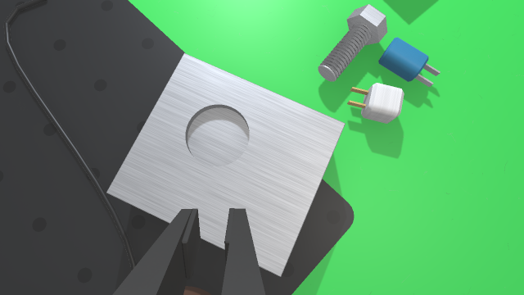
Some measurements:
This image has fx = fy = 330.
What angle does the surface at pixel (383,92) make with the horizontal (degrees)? 1
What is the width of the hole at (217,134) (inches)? 1.8
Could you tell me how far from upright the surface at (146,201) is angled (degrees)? 90
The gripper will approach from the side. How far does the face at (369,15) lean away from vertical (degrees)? 89
